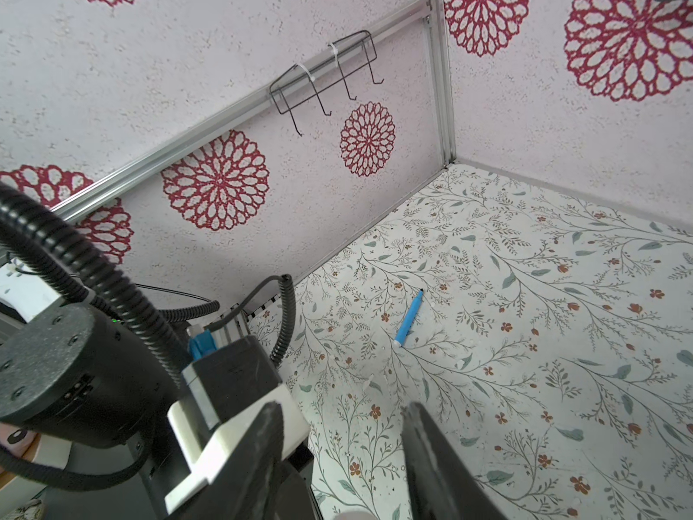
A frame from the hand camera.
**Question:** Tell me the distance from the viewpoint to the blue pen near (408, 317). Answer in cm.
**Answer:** 54.2 centimeters.

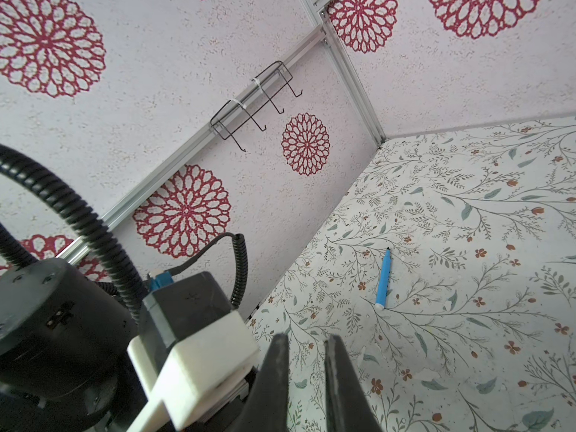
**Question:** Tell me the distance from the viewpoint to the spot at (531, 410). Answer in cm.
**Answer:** 24.7 centimeters.

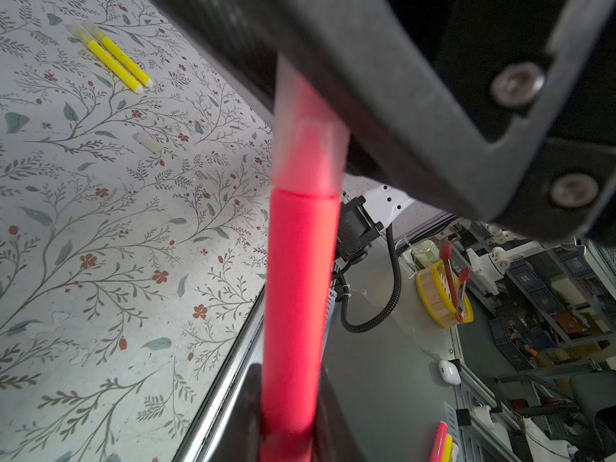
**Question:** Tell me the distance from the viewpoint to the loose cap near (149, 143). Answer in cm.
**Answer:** 38.6 centimeters.

